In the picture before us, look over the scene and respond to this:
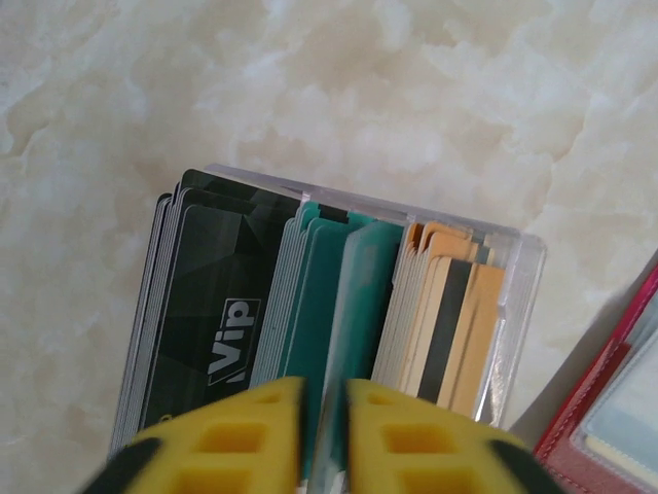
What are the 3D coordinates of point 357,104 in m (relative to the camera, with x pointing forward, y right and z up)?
(0.182, 0.016, 0.066)

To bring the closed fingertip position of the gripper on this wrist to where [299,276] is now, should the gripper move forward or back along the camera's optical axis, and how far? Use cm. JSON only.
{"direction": "forward", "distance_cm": 2.7}

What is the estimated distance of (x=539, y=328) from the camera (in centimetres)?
16.1

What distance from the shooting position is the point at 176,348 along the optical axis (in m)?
0.121

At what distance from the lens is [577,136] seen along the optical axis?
0.516 feet

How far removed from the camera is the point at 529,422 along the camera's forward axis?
0.161 meters

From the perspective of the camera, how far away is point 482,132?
0.167 meters

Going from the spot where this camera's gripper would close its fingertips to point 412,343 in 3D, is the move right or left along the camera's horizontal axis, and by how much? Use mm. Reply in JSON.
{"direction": "right", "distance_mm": 26}

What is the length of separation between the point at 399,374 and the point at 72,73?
9.40 inches

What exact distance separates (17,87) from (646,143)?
0.320m

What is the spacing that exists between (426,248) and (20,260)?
0.240 m

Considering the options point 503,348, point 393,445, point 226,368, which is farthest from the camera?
point 503,348

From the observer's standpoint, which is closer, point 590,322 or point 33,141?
point 590,322

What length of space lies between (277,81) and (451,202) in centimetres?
9.9

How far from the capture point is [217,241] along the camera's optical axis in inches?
4.85

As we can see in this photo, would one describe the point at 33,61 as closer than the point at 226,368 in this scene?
No

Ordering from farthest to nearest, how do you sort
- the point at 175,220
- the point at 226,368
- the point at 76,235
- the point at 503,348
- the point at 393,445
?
the point at 76,235, the point at 503,348, the point at 226,368, the point at 175,220, the point at 393,445

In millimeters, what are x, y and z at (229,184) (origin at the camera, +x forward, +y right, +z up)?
(125, -29, 20)

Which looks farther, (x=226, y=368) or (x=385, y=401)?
(x=226, y=368)

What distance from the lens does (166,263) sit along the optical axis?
0.376ft

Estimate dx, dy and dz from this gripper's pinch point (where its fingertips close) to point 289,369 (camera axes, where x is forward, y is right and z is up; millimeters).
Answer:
(28, -11, -2)

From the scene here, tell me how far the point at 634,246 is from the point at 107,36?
0.272 meters

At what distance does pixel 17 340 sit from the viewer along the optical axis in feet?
0.779

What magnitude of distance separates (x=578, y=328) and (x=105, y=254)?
0.229 m

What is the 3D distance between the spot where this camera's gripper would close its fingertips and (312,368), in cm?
3.2

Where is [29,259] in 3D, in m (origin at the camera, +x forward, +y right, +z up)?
(0.235, -0.172, -0.006)

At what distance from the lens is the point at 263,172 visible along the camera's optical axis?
0.194 meters
